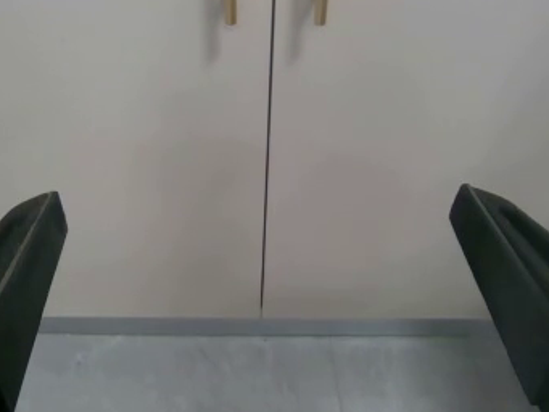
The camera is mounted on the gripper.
depth at the point at (205, 174) = 61 cm.
straight-line distance the point at (84, 218) to the point at (145, 98) = 19 cm.
camera range to the point at (145, 98) = 55 cm.
camera-to-point at (84, 218) distance = 64 cm.
the point at (155, 49) compared to the point at (86, 226), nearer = The point at (155, 49).
deeper object, the point at (411, 129) vs the point at (264, 259) = The point at (264, 259).
measured distance the point at (205, 174) to the point at (264, 259) = 16 cm.
